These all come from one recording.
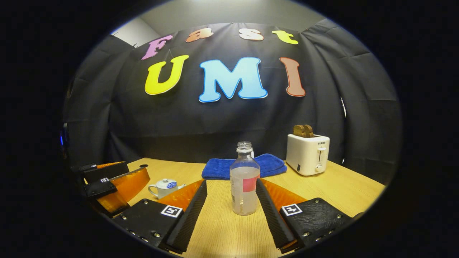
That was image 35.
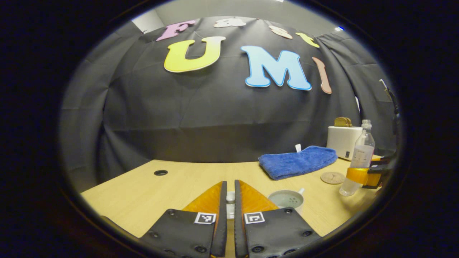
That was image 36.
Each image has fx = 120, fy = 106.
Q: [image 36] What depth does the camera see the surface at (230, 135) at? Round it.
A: 19 inches
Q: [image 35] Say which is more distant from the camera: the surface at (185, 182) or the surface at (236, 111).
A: the surface at (236, 111)
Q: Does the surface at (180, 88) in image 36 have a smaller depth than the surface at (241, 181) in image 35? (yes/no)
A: no
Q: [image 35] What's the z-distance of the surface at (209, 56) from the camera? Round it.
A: 21 inches
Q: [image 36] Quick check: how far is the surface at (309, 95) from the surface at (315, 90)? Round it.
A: 3 inches
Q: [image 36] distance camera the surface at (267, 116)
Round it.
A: 19 inches
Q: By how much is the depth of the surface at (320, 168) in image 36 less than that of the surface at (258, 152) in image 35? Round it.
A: 10 inches
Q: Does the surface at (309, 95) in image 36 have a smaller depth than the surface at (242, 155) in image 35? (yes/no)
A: no
